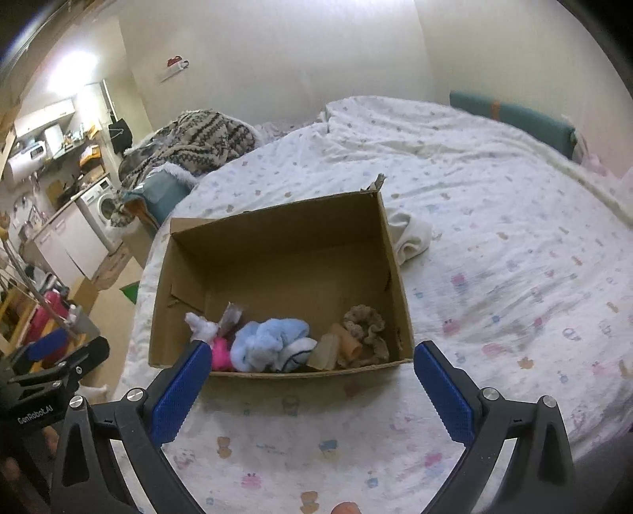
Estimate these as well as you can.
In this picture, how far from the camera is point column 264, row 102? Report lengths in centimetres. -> 132.3 cm
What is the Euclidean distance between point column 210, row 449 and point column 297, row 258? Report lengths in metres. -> 0.287 m
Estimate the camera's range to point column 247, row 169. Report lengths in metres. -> 0.795 m
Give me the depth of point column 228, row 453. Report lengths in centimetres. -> 20.9 cm
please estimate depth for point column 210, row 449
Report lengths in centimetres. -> 21.2 cm
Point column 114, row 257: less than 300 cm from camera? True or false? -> true
